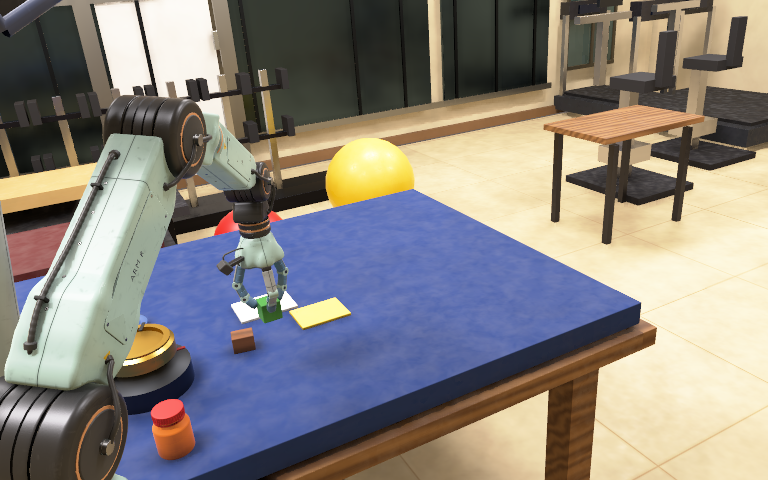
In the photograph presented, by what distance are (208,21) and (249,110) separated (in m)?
0.788

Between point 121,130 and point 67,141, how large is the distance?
12.022 feet

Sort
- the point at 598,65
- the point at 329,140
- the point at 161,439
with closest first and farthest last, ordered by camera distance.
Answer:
the point at 161,439 → the point at 598,65 → the point at 329,140

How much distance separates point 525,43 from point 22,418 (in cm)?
655.7

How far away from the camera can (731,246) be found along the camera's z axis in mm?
3464

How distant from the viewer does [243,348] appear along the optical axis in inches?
55.19

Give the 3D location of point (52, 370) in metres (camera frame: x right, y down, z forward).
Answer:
(-0.323, 0.127, 0.593)

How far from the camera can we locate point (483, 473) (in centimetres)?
202.2

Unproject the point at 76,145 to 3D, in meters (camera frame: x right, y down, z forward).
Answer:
(-2.419, -0.743, 4.781)

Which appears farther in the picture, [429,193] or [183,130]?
[429,193]

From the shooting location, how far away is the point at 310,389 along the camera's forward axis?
1261mm

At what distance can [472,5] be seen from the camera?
19.711 feet

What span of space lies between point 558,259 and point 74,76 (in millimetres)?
3794

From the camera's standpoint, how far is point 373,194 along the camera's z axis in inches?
149.55

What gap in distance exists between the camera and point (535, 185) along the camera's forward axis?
184.12 inches

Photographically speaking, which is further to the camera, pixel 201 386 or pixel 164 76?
pixel 164 76

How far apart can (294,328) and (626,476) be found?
1240 mm

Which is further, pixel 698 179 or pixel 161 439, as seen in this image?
pixel 698 179

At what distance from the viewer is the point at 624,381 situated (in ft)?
7.923

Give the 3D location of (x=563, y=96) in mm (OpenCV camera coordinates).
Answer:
(2006, -1603, 6791)

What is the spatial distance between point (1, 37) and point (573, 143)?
4744 millimetres

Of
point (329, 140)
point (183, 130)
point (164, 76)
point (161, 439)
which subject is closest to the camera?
point (183, 130)

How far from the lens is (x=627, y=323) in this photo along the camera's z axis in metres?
1.490
